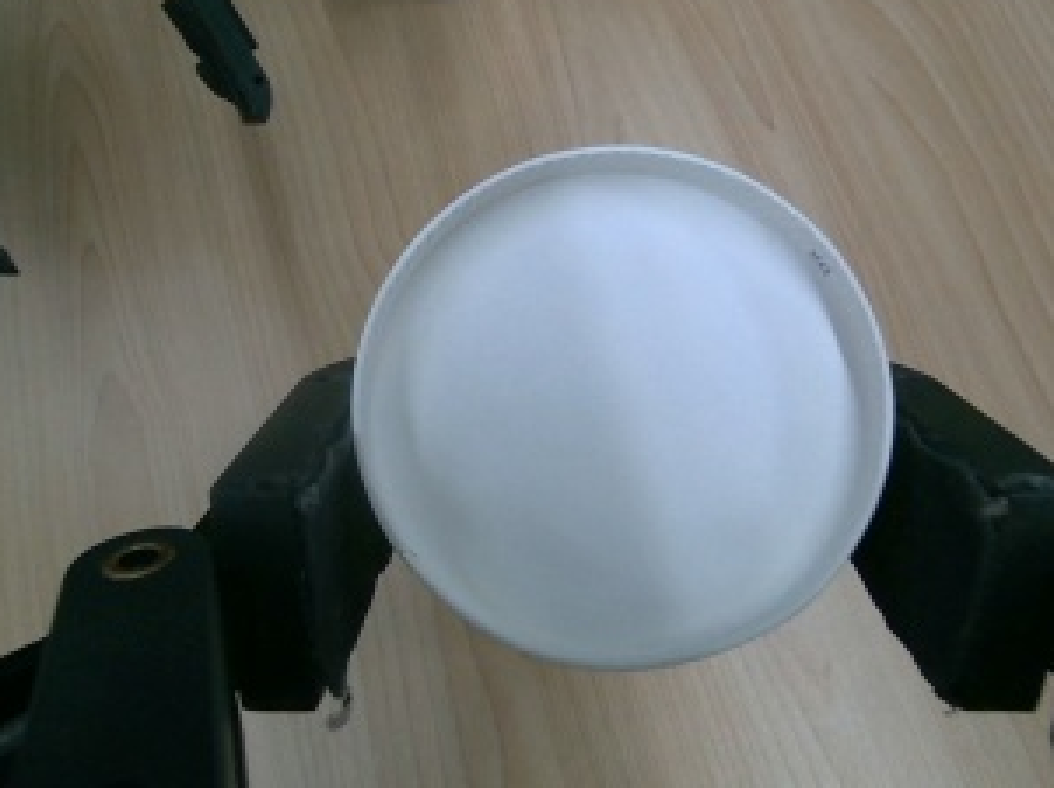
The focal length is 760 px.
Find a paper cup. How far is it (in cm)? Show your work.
Position in the image: (625, 415)
Edge pixels: (355, 408), (891, 408)
Size in the image = 891 - 355 = 536 px
True size ~ 5.5 cm
Depth = focal length * true size / size in the image = 760 * 5.5 / 536 = 7.8 cm
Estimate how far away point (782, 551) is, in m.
0.08
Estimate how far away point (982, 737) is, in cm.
24.5
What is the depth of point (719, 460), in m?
0.08
